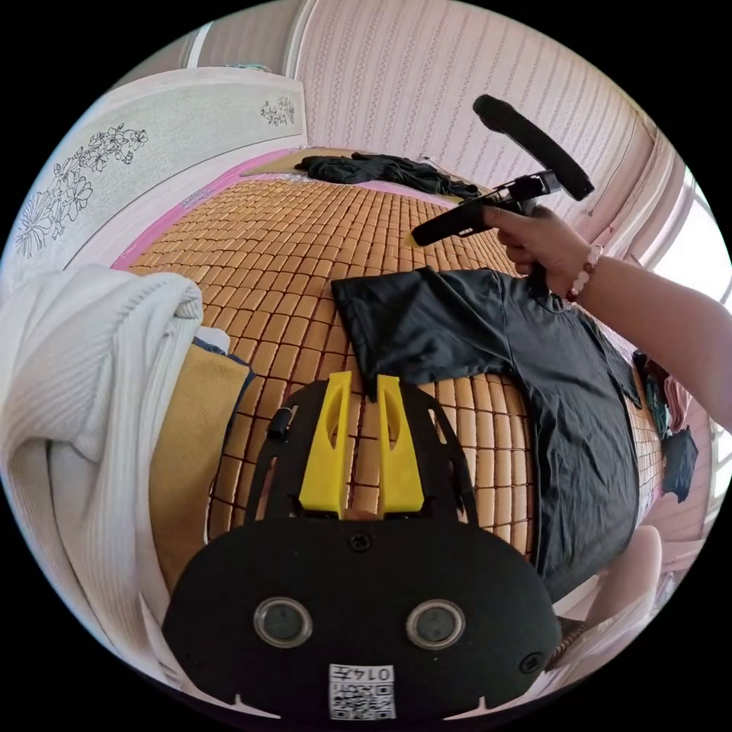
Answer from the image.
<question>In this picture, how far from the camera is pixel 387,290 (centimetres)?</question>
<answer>29.7 centimetres</answer>
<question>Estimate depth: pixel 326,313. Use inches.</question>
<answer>11.0 inches</answer>
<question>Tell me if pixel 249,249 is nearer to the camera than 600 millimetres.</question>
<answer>yes</answer>
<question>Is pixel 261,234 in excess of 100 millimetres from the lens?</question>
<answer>yes</answer>
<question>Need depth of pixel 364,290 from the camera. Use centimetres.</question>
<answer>29.3 centimetres</answer>
